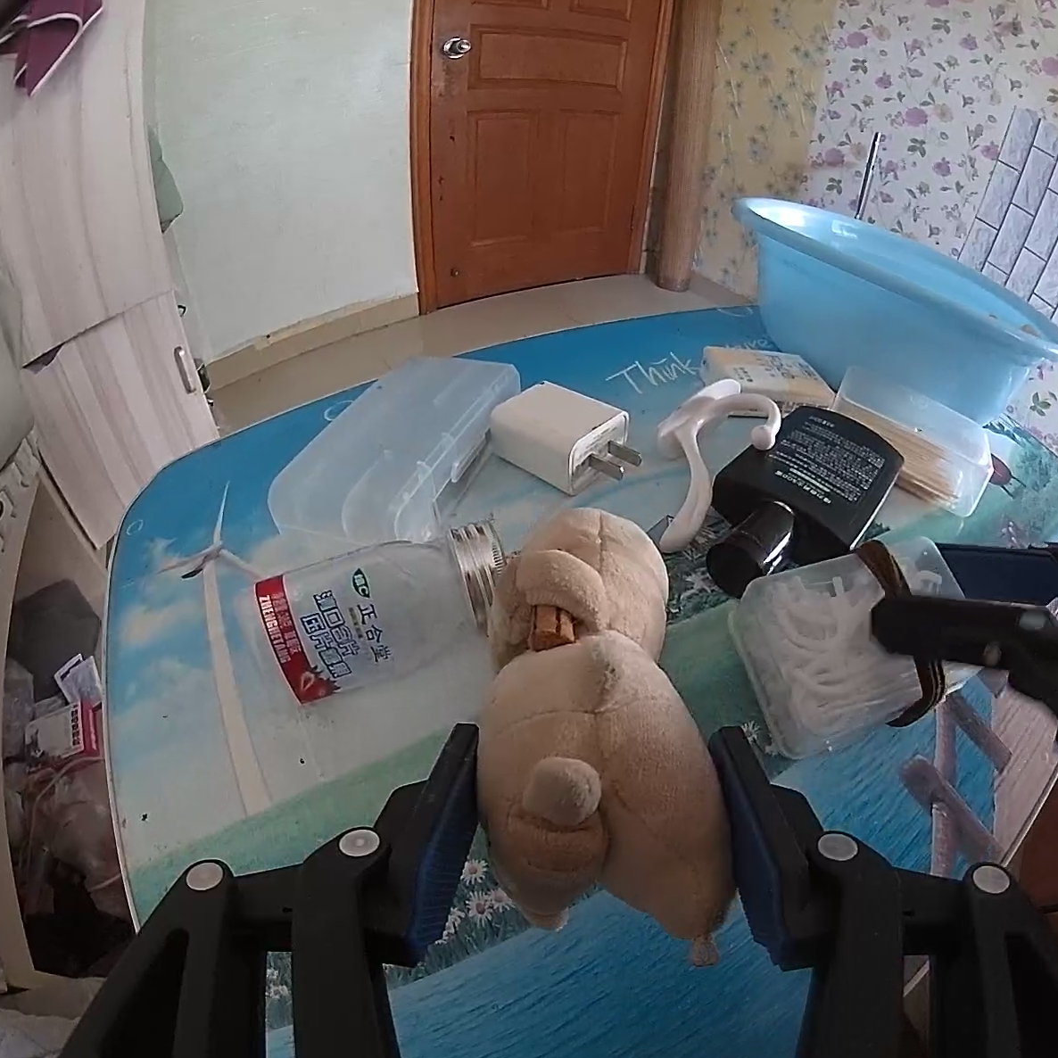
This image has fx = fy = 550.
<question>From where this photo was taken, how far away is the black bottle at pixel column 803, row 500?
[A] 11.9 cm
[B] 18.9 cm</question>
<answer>B</answer>
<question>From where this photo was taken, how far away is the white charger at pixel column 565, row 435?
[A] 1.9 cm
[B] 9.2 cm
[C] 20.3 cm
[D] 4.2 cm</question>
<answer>C</answer>
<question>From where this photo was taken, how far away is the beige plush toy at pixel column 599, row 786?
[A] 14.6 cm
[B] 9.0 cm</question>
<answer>B</answer>
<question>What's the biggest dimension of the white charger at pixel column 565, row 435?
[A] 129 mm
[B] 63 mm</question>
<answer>B</answer>
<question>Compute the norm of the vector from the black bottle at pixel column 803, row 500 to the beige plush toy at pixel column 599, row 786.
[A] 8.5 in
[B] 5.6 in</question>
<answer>B</answer>
